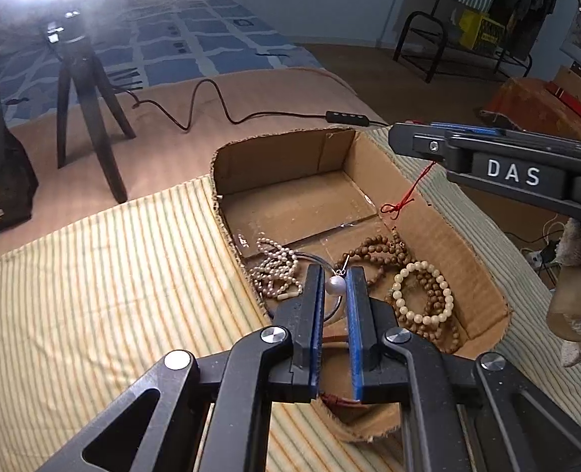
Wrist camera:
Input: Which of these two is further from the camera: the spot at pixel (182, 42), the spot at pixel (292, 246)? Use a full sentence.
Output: Between the spot at pixel (182, 42) and the spot at pixel (292, 246), the greater distance from the camera belongs to the spot at pixel (182, 42).
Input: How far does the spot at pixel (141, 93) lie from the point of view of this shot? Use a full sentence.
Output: Along the camera's viewing axis, the spot at pixel (141, 93) is 43.1 centimeters out.
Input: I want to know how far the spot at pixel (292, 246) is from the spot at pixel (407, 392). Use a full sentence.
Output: distance from the spot at pixel (292, 246) to the spot at pixel (407, 392) is roughly 22.5 centimeters
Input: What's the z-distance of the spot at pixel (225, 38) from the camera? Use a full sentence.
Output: The spot at pixel (225, 38) is at a depth of 67.1 centimeters.
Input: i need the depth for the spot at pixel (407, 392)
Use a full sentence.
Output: Relative to the camera, the spot at pixel (407, 392) sits at a depth of 6.5 centimeters.
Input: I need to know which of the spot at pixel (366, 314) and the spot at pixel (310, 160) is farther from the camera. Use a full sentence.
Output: Between the spot at pixel (366, 314) and the spot at pixel (310, 160), the one lying at greater depth is the spot at pixel (310, 160).
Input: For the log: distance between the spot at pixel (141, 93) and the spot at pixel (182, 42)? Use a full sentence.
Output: As the crow flies, the spot at pixel (141, 93) to the spot at pixel (182, 42) is 31.3 centimeters.
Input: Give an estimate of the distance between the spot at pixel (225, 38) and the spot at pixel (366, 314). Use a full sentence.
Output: The spot at pixel (366, 314) lies at a distance from the spot at pixel (225, 38) of about 80.9 centimeters.
